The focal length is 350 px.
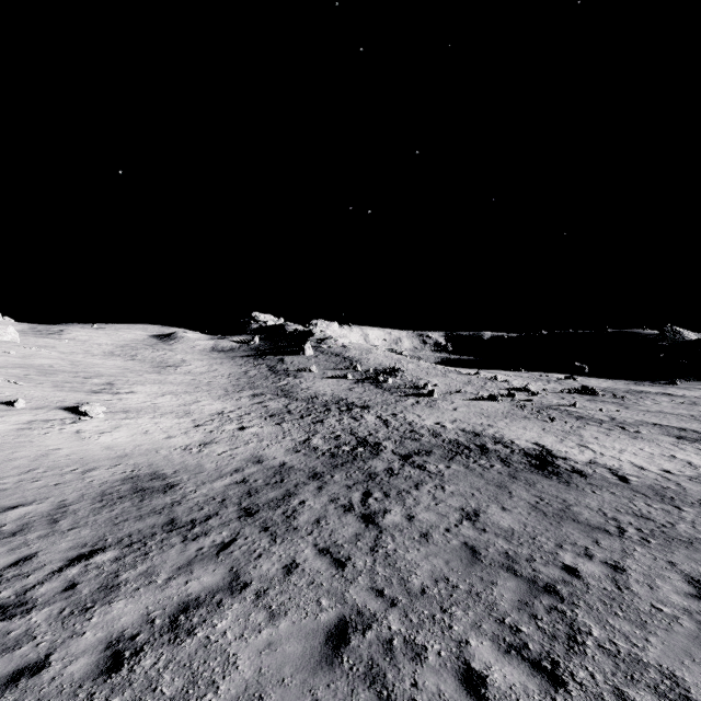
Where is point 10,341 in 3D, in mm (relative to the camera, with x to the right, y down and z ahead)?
(-53155, -1455, 54781)

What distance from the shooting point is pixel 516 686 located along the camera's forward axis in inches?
173

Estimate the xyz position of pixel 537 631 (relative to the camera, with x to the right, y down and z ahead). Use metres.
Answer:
(2.90, 4.36, 5.44)

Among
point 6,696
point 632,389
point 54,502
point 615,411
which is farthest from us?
point 632,389

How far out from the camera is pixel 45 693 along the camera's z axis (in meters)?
4.29

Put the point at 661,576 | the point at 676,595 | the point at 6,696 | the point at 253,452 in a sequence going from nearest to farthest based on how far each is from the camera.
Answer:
the point at 6,696, the point at 676,595, the point at 661,576, the point at 253,452

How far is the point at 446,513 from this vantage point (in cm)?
1062

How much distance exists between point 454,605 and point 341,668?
2.41 m

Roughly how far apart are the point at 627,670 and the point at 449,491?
818 centimetres

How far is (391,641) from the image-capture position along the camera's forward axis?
5.21 m

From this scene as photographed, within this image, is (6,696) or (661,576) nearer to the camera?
(6,696)

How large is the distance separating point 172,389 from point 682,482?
43775mm

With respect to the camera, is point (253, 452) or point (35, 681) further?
point (253, 452)

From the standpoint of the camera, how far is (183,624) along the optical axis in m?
5.58

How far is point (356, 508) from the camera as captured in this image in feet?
36.2

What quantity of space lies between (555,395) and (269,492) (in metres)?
52.0

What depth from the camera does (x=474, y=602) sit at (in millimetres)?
6172

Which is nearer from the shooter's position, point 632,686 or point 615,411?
point 632,686

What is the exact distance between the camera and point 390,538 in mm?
8875

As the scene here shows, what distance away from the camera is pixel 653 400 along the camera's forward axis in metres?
51.8

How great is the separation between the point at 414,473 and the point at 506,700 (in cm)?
1113

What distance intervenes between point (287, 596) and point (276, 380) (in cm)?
5122

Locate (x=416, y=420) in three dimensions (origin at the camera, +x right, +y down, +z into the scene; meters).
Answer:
(5.65, 5.93, 29.91)
